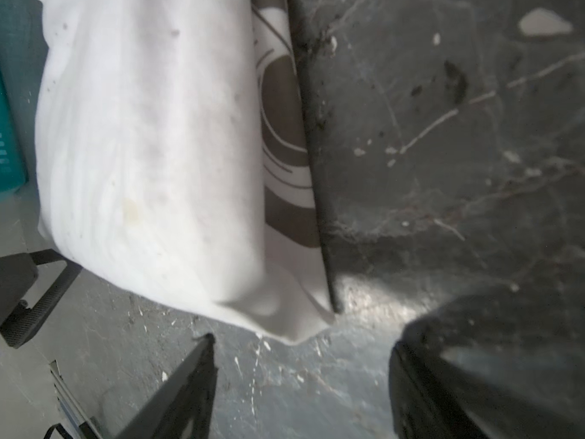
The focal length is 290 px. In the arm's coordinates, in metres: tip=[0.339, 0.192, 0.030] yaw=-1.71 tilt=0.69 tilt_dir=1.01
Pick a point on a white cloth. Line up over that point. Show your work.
White cloth: pixel (151, 159)
Where the gripper would land: (337, 327)
Error right in the picture ≈ -0.038 m
Error up in the picture ≈ 0.059 m
Picture right, in the arm's axes = (cos(yaw), sin(yaw)) = (cos(-1.71), sin(-1.71)) = (-0.139, -0.990)
Picture up, in the arm's axes = (-sin(yaw), cos(yaw)) = (0.990, -0.139)
Move = error right · picture right + error up · picture up = -0.038 · (-0.139, -0.990) + 0.059 · (0.990, -0.139) = (0.064, 0.029) m
Goal = tip + move = (0.339, 0.192) + (0.064, 0.029) = (0.403, 0.221) m
Distance to move = √(0.064² + 0.029²) = 0.070 m
Already lined up (within 0.02 m)? 0.070 ≥ 0.02, so no
